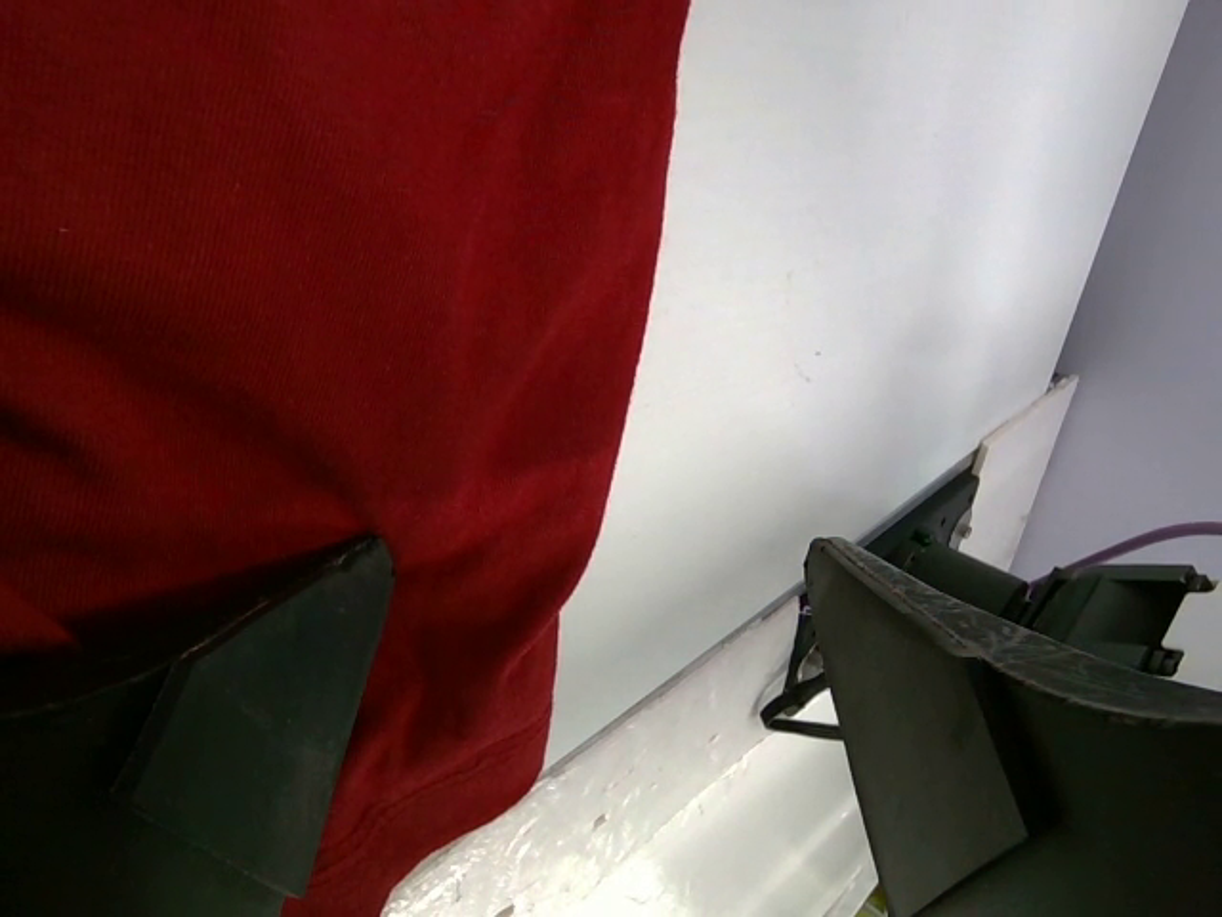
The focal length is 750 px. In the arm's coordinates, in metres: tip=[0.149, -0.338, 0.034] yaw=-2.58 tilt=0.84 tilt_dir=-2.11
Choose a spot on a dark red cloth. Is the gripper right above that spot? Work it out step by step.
Dark red cloth: at (329, 249)
Going straight down, the gripper lands at: (524, 511)
Offset right in the picture ≈ -0.032 m
Offset up in the picture ≈ 0.063 m
Picture right, in the arm's axes = (cos(yaw), sin(yaw)) = (cos(-2.58), sin(-2.58)) = (-0.846, -0.533)
Picture up, in the arm's axes = (-sin(yaw), cos(yaw)) = (0.533, -0.846)
Move = offset right × picture right + offset up × picture up = -0.032 × (-0.846, -0.533) + 0.063 × (0.533, -0.846) = (0.061, -0.036) m
New position = tip + move = (0.149, -0.338) + (0.061, -0.036) = (0.210, -0.374) m
Length of the move = √(0.061² + (-0.036)²) = 0.071 m
Lined up (within 0.02 m)? 0.071 ≥ 0.02, so no
